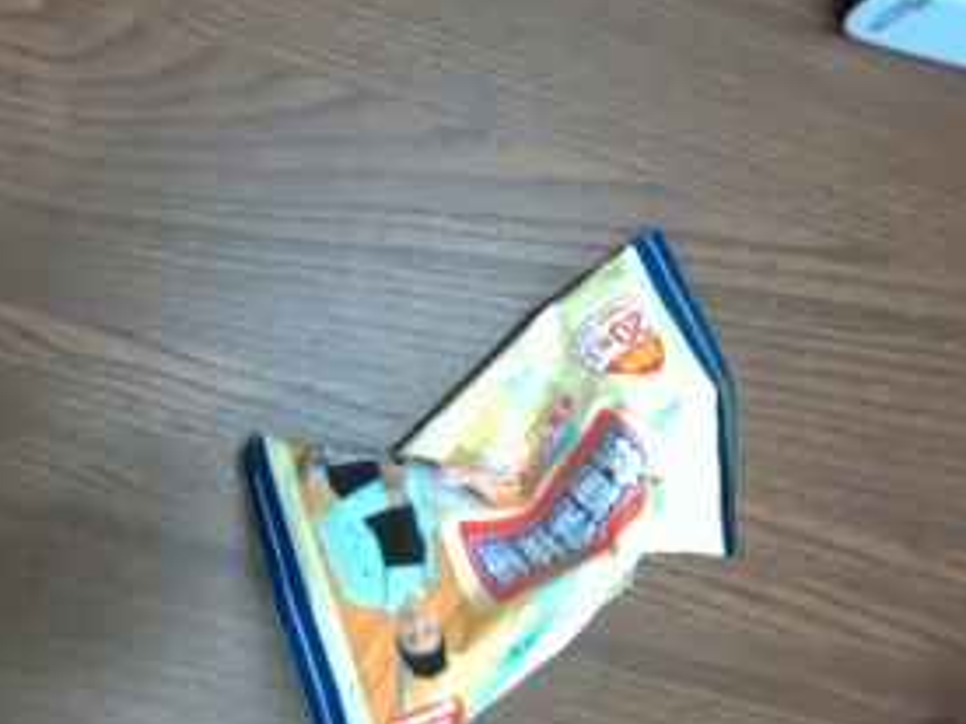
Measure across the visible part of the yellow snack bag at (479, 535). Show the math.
True size: about 19.6 cm
Opposite edges: (292, 635), (734, 400)
Apparent size = sqrt((734 - 292)^2 + (635 - 400)^2) = 501 px
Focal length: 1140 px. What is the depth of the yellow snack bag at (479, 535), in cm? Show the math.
Distance from the camera = focal length * true size / apparent size = 1140 * 19.6 / 501 = 44.6 cm
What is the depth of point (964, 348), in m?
0.51
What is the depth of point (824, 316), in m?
0.50
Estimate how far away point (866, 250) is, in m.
0.50
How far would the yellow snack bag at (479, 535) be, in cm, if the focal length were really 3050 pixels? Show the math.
Distance from the camera = focal length * true size / apparent size = 3050 * 19.6 / 501 = 119.3 cm
